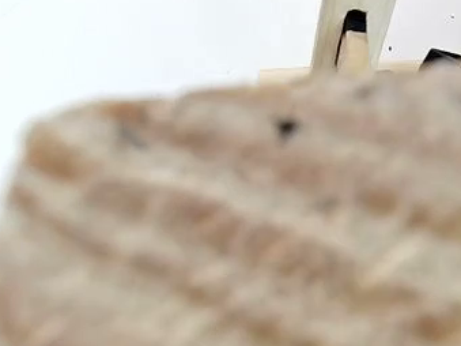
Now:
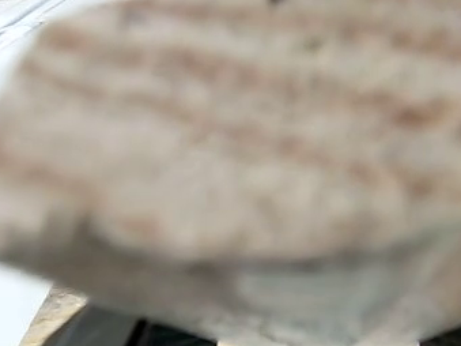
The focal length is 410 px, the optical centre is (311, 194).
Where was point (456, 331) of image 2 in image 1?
on the gripper
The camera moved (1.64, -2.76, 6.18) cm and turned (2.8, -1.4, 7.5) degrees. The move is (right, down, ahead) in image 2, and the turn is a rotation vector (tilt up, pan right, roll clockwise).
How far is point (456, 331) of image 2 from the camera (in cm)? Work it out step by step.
Same point in image 1: it moves with the camera, so can't triangulate
Depth by eye ≈ 6.9 cm
